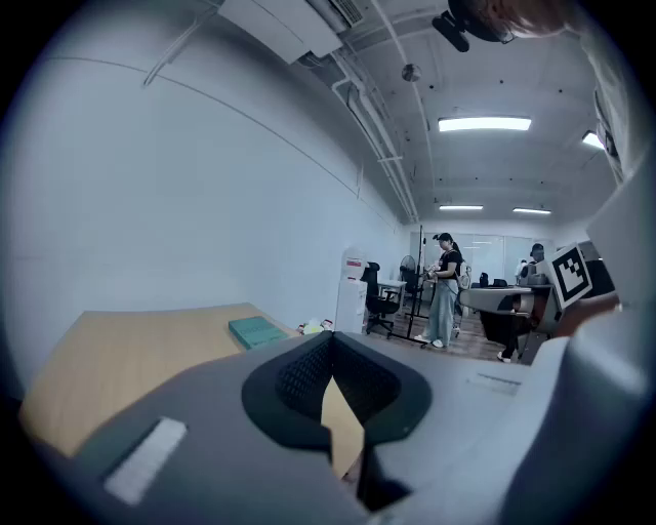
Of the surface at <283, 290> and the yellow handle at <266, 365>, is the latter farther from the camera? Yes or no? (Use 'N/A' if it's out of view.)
N/A

Point to a standing person. (Use 'N/A' if it's out of view.)
<444, 291>

the depth at the surface at <232, 207>? Use a full sentence.
Relative to the camera, the surface at <232, 207> sits at a depth of 0.87 m.

Less than 9 m between the lens and the surface at <413, 220>? Yes or no?
yes

